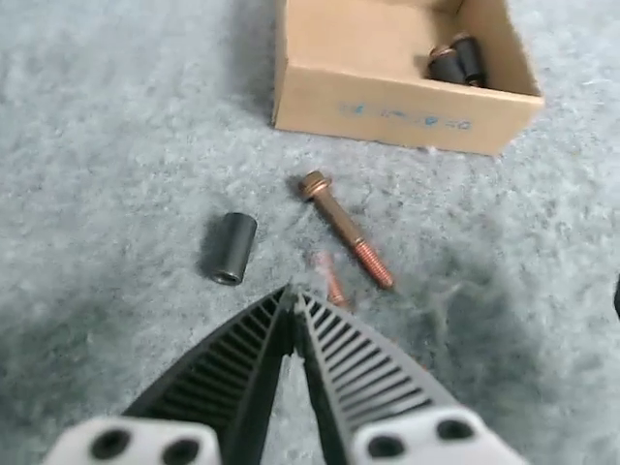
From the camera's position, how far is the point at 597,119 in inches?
13.16

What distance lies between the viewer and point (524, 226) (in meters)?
0.269

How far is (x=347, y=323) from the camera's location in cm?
10.5

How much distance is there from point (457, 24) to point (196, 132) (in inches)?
9.32

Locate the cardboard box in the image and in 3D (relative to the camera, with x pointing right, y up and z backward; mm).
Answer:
[387, 107], at (44, 70, -246)

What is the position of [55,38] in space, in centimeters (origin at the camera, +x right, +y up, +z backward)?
(-15.3, 11.6, -26.2)

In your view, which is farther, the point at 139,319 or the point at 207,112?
the point at 207,112

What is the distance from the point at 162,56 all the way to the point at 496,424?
0.278 metres

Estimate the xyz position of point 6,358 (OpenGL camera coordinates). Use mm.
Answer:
(-124, -52, -178)

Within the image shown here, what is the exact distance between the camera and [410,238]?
0.247 meters

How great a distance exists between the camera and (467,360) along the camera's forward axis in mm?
221

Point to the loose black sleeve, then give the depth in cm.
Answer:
[231, 247], 20.6 cm

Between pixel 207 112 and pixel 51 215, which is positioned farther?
pixel 207 112

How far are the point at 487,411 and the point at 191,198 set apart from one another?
0.597 ft

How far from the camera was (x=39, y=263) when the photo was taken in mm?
198

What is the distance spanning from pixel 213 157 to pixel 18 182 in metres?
0.095

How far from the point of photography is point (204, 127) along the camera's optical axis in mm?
254

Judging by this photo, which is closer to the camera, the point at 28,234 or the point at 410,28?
the point at 28,234

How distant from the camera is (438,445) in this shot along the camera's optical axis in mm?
69
